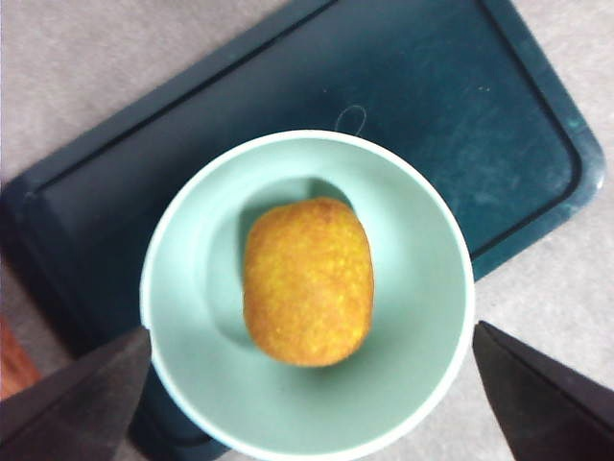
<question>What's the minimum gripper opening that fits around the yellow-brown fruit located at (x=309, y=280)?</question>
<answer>That'd be about 0.054 meters.</answer>
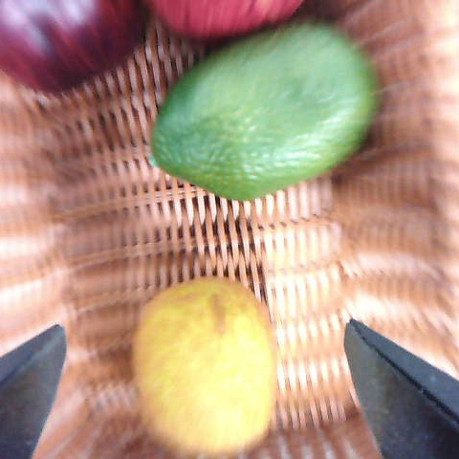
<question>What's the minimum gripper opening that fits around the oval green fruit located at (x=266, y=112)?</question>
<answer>That'd be about 0.053 meters.</answer>
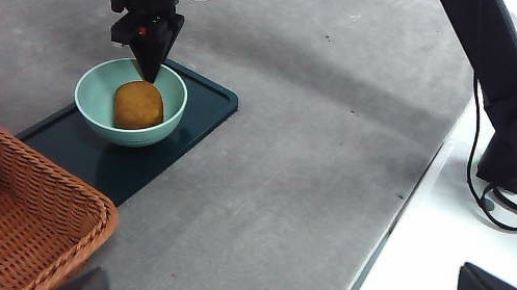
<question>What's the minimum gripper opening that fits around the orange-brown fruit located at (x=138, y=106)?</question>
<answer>That'd be about 0.054 meters.</answer>
